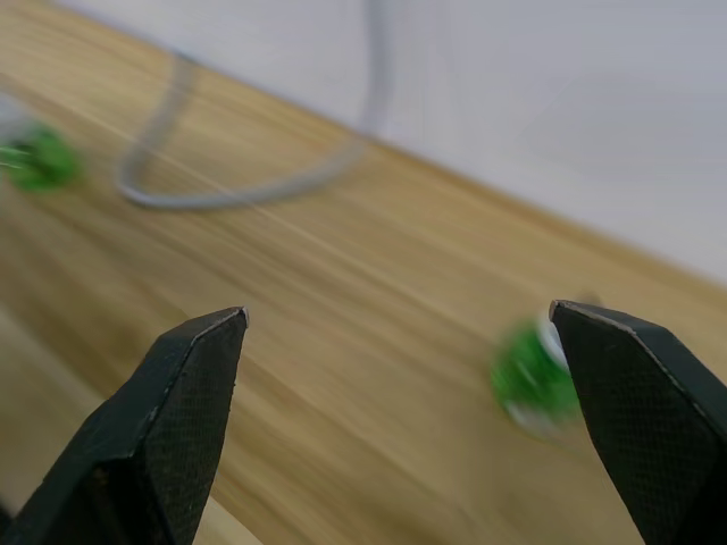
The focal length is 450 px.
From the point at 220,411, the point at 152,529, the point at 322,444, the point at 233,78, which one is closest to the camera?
the point at 152,529

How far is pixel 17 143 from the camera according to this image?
28.0cm

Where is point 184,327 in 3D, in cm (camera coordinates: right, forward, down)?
(-3.4, 8.4, 0.9)

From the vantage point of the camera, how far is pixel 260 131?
339 mm

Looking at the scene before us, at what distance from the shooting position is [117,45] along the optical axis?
0.419m

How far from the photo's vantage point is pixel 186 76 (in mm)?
386

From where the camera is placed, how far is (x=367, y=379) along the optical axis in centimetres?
22.3

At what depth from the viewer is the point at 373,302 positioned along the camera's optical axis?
0.820ft

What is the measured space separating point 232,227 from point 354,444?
15.5 cm

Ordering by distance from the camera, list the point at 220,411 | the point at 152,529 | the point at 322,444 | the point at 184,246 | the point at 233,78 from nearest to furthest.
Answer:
1. the point at 152,529
2. the point at 220,411
3. the point at 322,444
4. the point at 184,246
5. the point at 233,78

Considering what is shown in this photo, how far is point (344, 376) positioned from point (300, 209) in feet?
0.391

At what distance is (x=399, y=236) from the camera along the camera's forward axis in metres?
0.277

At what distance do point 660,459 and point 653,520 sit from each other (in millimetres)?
10

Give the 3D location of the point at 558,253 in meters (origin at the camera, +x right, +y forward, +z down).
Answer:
(0.119, 0.269, -0.015)

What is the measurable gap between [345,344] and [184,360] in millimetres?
167

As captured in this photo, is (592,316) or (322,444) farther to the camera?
(322,444)

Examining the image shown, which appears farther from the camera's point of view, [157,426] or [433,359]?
[433,359]

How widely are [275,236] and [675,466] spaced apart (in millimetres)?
242

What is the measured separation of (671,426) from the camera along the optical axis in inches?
2.53

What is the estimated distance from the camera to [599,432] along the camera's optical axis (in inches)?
3.30

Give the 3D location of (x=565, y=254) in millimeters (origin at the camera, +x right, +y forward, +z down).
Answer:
(123, 269, -14)

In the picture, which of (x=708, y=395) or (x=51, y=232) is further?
(x=51, y=232)
